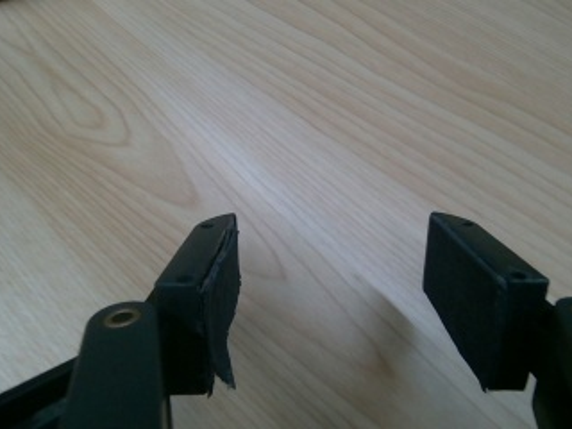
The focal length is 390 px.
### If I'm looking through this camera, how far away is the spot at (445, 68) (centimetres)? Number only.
17.6

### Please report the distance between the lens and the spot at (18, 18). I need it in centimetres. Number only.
17.5

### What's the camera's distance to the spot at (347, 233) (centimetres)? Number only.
12.8

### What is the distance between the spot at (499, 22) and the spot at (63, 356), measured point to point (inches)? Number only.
9.4

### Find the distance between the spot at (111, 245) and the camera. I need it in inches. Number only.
4.8

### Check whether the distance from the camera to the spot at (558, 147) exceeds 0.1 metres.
yes

